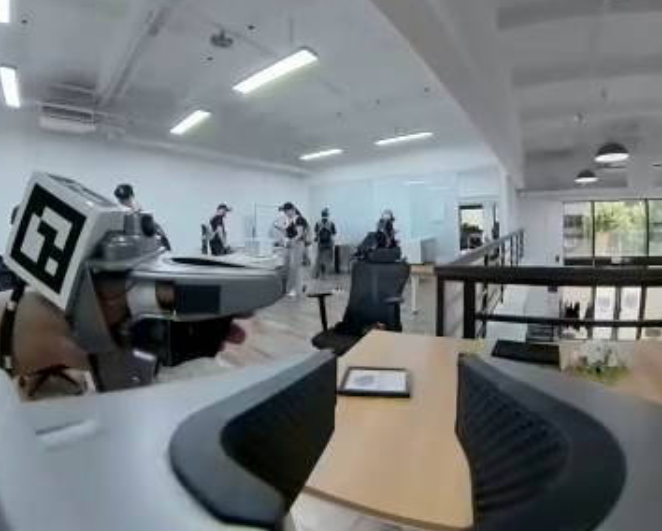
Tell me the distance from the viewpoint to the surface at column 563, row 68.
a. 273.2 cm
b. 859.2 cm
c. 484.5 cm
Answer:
a
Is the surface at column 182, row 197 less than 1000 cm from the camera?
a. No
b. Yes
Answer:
b
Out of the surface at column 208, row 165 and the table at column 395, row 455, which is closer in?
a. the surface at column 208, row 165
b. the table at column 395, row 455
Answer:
b
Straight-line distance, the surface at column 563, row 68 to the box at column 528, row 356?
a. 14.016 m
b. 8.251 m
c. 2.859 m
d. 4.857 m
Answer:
d
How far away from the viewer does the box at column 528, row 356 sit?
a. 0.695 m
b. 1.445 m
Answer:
a
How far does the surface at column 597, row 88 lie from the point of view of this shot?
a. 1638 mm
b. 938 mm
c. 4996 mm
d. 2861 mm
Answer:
d
